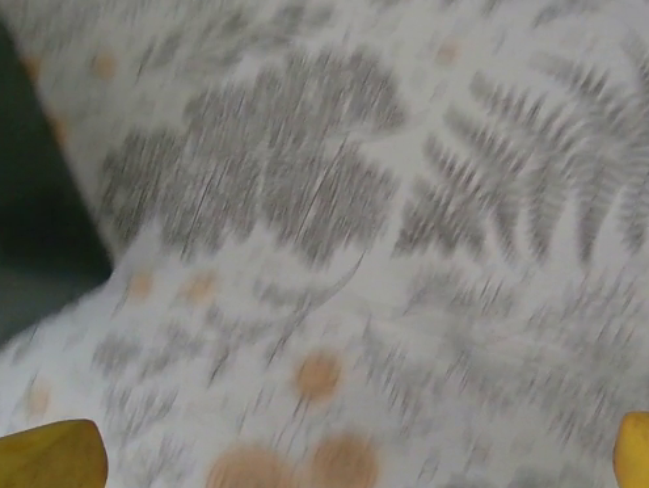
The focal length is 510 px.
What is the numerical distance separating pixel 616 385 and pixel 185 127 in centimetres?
22.6

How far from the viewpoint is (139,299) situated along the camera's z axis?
0.24 metres

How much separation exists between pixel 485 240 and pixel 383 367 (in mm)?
71

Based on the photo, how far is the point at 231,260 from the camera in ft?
0.78

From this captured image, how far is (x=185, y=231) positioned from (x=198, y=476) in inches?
4.28

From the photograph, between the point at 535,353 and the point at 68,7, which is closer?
the point at 535,353

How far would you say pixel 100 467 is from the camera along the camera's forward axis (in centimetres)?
9.6

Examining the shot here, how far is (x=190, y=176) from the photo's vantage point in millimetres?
250

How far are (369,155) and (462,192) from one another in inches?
1.81

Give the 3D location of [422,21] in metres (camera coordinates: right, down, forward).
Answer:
(0.048, -0.109, 0.248)

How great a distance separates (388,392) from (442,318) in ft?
0.13

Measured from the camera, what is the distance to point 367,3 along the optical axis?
25.4 cm

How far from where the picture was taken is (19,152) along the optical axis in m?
0.22

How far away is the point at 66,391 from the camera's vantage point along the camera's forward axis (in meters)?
0.24

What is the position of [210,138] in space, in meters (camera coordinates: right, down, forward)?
(-0.055, -0.051, 0.252)

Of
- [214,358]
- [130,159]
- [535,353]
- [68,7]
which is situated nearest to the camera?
[535,353]

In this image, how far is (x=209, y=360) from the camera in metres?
0.23

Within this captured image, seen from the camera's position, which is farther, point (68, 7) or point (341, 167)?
point (68, 7)

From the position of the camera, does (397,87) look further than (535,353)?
Yes

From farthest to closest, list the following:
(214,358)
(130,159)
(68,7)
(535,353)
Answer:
(68,7), (130,159), (214,358), (535,353)

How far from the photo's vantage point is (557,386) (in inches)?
8.03

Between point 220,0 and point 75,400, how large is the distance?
208 millimetres

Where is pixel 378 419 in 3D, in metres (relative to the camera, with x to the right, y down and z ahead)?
(0.023, 0.073, 0.213)
